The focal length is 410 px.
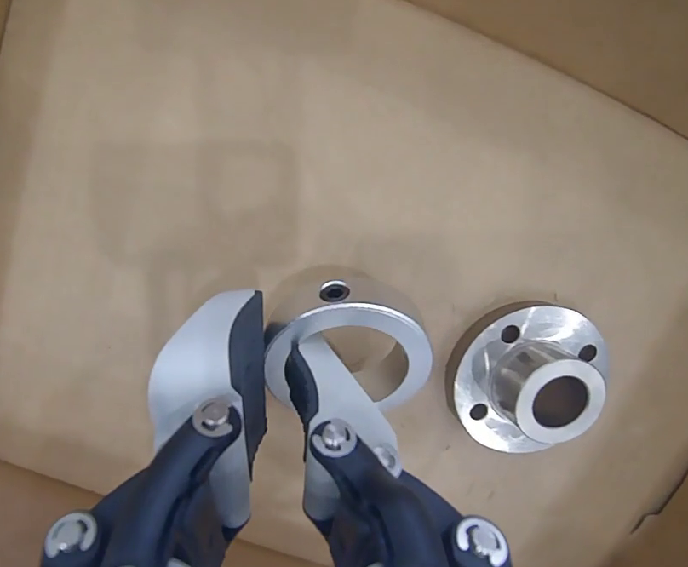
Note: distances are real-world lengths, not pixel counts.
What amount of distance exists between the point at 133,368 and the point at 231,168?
0.08 meters

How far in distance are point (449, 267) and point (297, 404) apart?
71 mm

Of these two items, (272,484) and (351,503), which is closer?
(351,503)

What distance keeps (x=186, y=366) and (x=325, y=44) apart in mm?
106

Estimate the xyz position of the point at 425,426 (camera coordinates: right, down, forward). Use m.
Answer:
(0.031, 0.054, 0.155)

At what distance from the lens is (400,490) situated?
3.01 inches

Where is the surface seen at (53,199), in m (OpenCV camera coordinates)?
(-0.096, -0.029, 0.125)

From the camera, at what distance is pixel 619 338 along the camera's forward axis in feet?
0.53

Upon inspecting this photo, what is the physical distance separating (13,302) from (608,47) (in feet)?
0.67

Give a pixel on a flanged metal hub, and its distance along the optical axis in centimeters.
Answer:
(528,389), 13.3 centimeters

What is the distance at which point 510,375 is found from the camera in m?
0.14

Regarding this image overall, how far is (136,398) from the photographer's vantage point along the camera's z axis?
13.7 centimetres

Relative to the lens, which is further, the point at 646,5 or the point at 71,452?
the point at 71,452

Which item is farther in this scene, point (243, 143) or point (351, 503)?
point (243, 143)

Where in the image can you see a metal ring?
(351, 338)

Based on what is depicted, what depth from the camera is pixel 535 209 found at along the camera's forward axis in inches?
5.90

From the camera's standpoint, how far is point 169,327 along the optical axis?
0.14m

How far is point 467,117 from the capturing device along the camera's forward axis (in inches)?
5.62

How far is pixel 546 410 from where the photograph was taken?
14.1 cm
